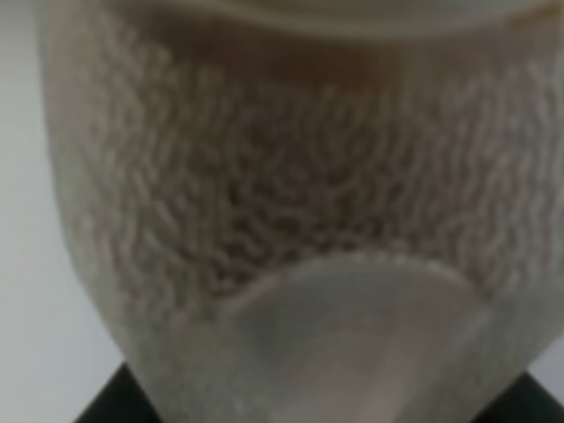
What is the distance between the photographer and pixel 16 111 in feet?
0.770

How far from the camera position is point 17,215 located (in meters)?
0.253

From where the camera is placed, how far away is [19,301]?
0.885 feet

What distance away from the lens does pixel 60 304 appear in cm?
28.1

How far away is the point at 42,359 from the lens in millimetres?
289
